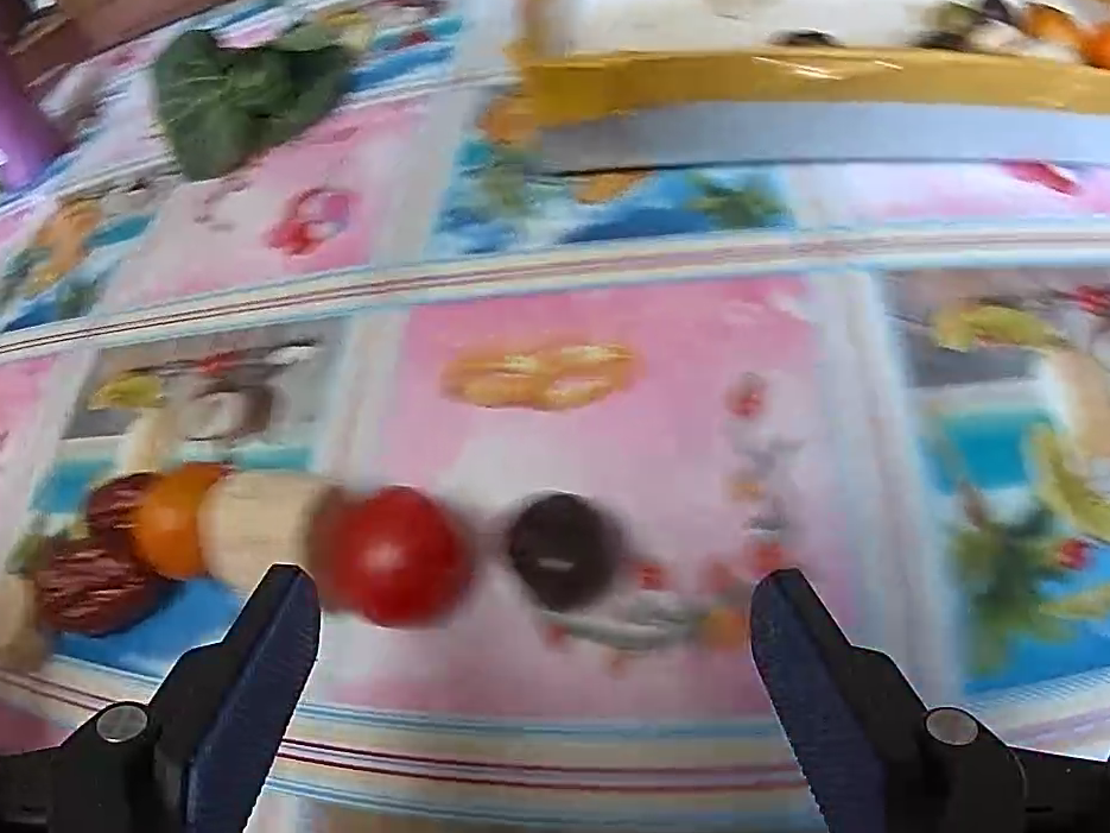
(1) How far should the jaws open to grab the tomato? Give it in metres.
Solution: Roughly 0.03 m
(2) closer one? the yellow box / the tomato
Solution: The tomato
